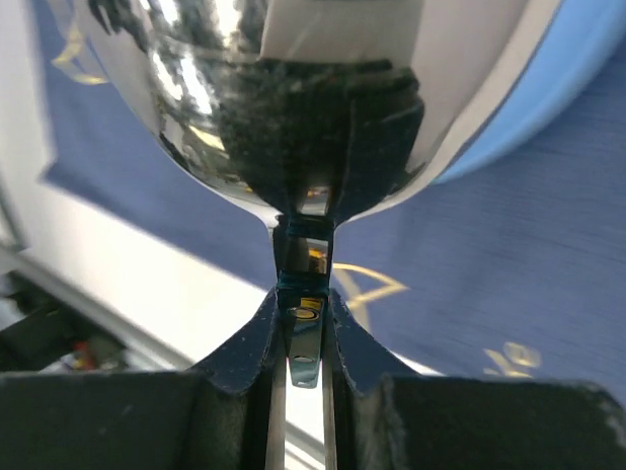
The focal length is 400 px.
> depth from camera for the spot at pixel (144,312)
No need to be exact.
15 in
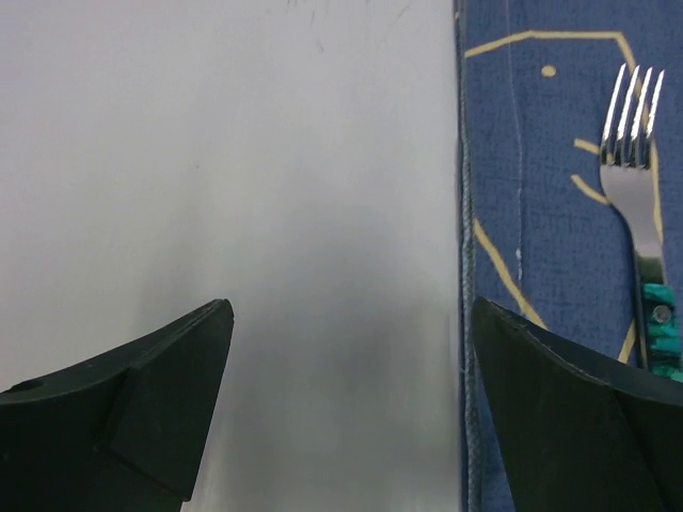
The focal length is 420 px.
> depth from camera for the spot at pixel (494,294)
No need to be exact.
7 in
